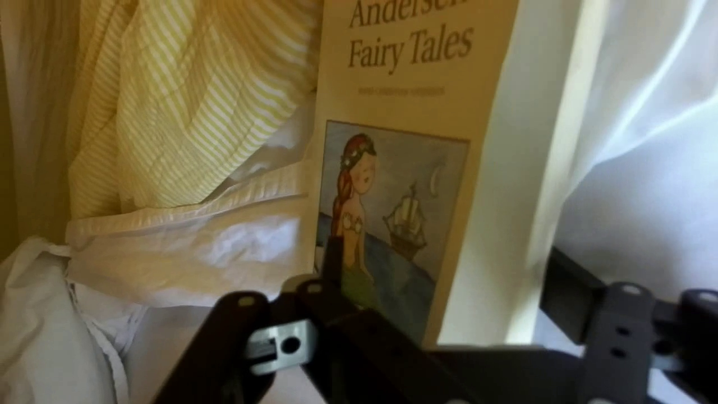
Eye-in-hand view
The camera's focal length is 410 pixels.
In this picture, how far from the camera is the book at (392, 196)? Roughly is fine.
16cm
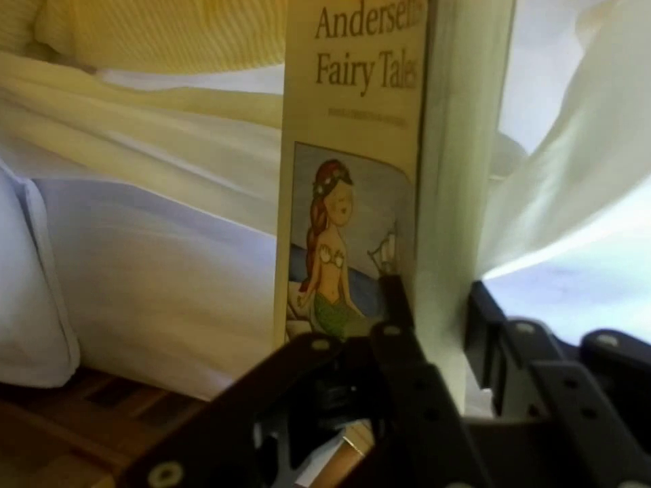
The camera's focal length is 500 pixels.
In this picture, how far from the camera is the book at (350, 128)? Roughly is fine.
18cm
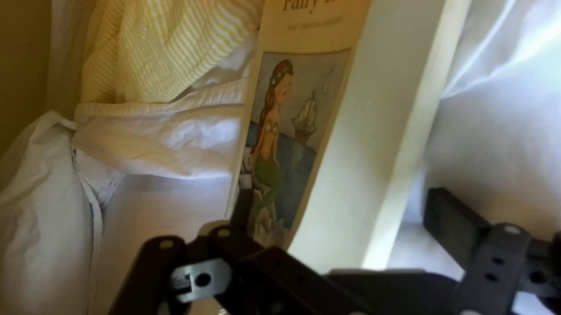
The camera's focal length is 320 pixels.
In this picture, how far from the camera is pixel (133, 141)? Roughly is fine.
42cm
